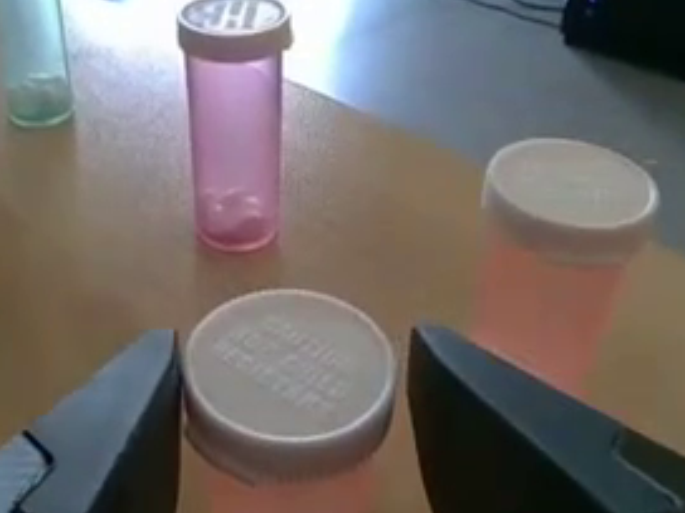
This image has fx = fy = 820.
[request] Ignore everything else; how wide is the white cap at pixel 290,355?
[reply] 0.023m.
